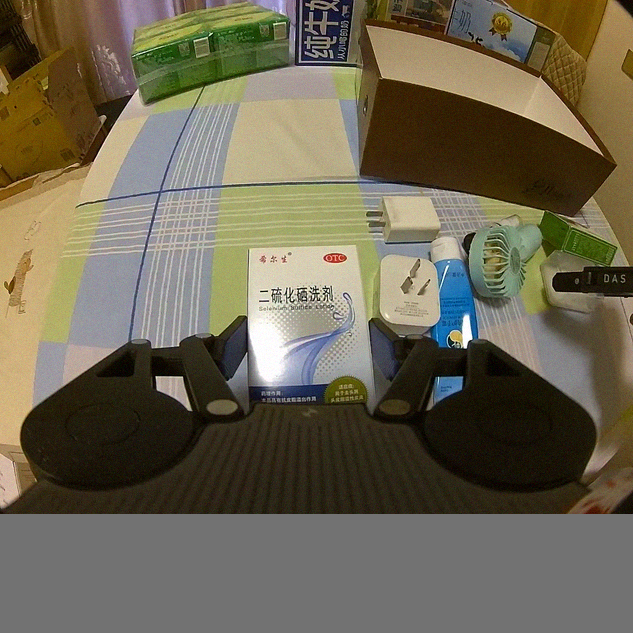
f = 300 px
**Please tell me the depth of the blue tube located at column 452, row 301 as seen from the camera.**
22.1 cm or so.

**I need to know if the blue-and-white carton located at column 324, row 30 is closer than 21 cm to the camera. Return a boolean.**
false

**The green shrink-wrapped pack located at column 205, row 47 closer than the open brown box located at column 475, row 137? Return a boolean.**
false

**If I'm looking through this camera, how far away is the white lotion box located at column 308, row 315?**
Close to 14.6 cm.

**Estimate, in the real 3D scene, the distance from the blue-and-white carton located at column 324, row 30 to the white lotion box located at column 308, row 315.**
About 47.9 cm apart.

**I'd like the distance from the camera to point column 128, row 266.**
Looks like 24.5 cm.

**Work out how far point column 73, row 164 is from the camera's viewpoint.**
Somewhere near 78.4 cm.

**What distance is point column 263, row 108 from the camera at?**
Somewhere near 37.9 cm.

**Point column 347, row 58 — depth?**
Around 45.0 cm.

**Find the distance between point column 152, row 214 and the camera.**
27.7 cm from the camera.

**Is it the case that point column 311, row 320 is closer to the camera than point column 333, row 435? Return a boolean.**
false

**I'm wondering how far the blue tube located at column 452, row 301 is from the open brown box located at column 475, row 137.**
Best guess: 16.0 cm.

